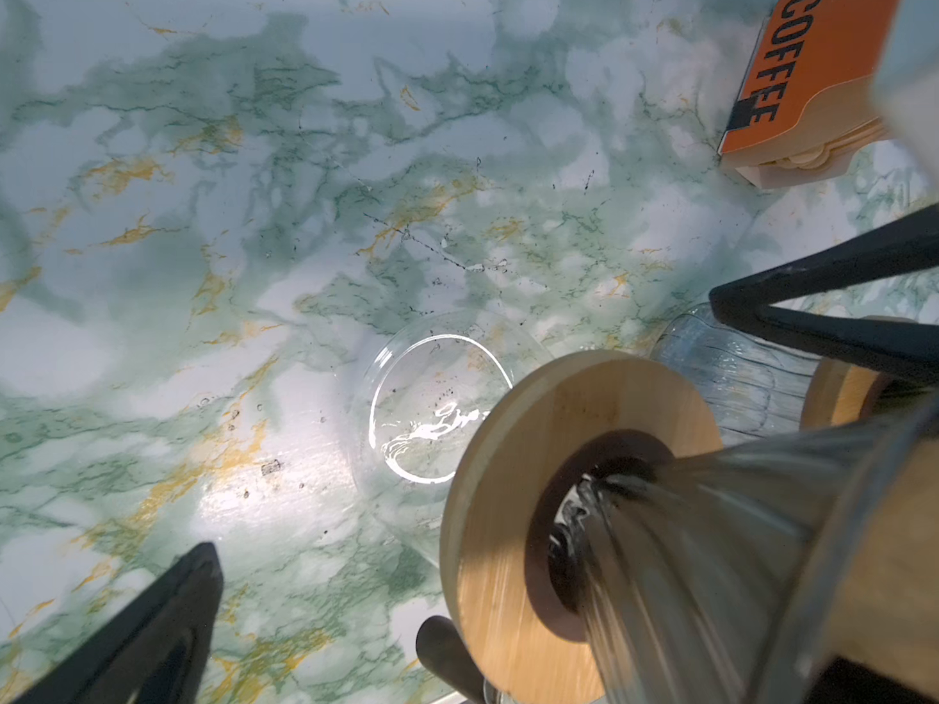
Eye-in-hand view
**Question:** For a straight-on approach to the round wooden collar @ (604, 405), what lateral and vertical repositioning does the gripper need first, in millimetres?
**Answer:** right: 51, up: 12

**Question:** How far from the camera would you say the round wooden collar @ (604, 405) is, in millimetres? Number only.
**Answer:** 121

